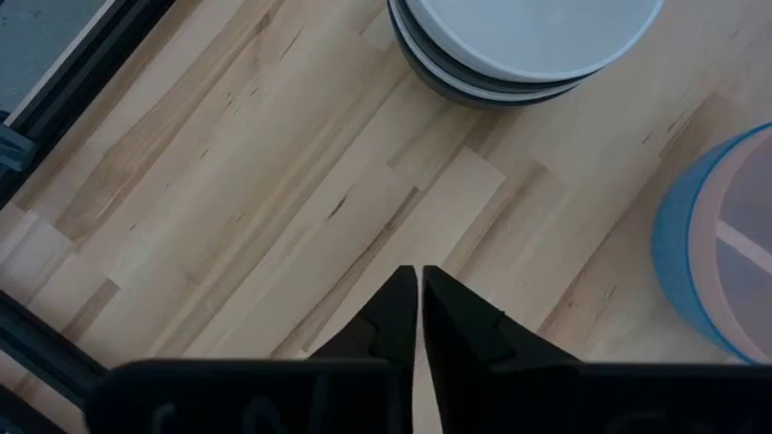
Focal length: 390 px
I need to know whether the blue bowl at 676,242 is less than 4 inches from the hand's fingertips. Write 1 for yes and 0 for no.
0
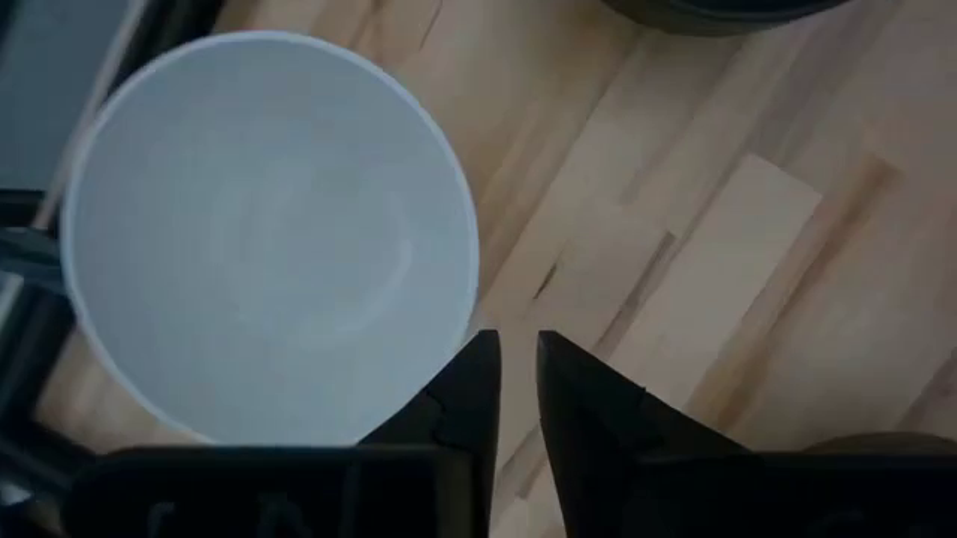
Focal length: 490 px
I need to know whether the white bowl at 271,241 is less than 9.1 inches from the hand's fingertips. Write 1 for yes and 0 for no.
1
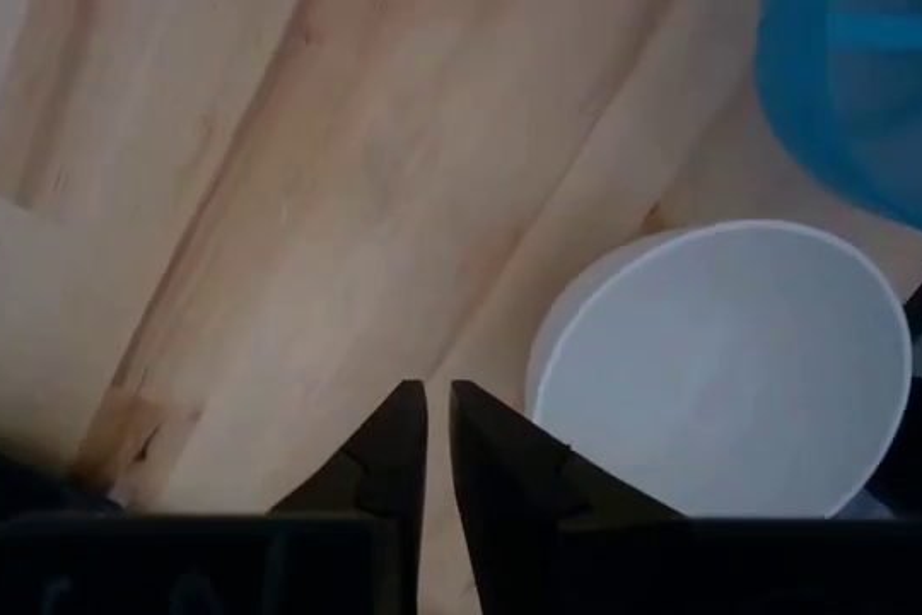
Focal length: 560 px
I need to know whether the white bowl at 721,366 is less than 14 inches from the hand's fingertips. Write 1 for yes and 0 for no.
1
